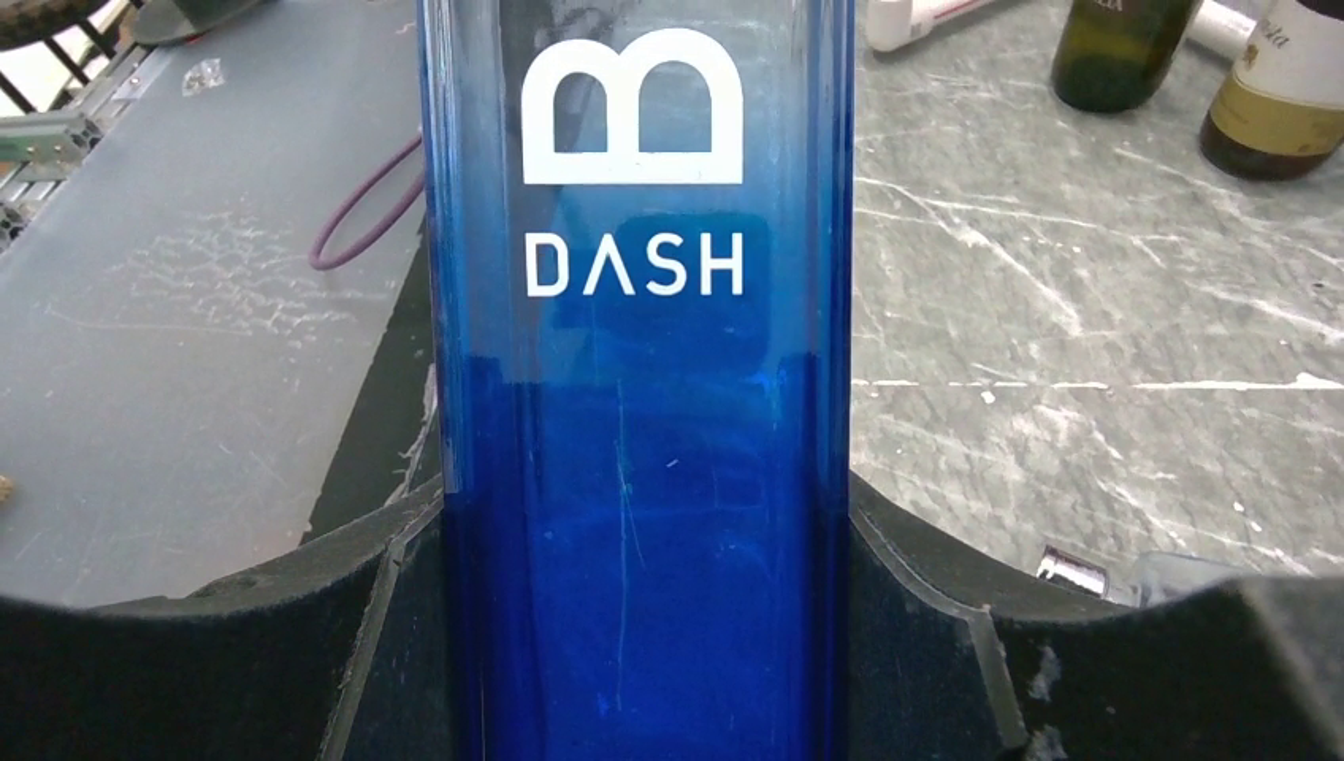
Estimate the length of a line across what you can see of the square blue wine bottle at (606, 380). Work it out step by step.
Physical size ≈ 5.7 cm
Edges: (441, 380), (848, 380)
Apparent size = 848 - 441 = 407 px
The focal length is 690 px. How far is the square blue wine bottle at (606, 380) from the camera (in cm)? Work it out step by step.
Distance from the camera = focal length * physical size / apparent size = 690 * 5.7 / 407 = 9.7 cm
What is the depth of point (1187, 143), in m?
0.462
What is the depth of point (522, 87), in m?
0.090
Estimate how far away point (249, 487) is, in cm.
40.4
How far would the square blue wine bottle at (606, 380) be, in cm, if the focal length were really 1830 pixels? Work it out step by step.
Distance from the camera = focal length * physical size / apparent size = 1830 * 5.7 / 407 = 25.6 cm
